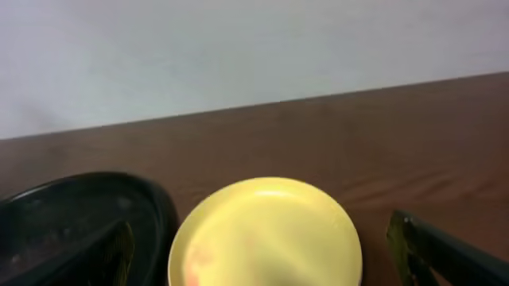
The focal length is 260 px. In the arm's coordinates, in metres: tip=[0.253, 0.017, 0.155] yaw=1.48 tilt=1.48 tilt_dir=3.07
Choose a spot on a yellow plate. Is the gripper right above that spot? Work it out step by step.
Yellow plate: at (267, 234)
Going straight down, the gripper lands: below the image
Offset right in the image ≈ -0.010 m
Offset up in the image ≈ 0.135 m
Image right, in the arm's axes = (cos(yaw), sin(yaw)) = (cos(1.48), sin(1.48)) = (0.091, 0.996)
Image up, in the arm's axes = (-sin(yaw), cos(yaw)) = (-0.996, 0.091)
Move = offset right × image right + offset up × image up = -0.010 × (0.091, 0.996) + 0.135 × (-0.996, 0.091) = (-0.135, 0.002) m
New position = tip + move = (0.253, 0.017) + (-0.135, 0.002) = (0.118, 0.019) m
Length of the move = √((-0.135)² + 0.002²) = 0.135 m
Lined up (within 0.02 m)? 0.135 ≥ 0.02, so no
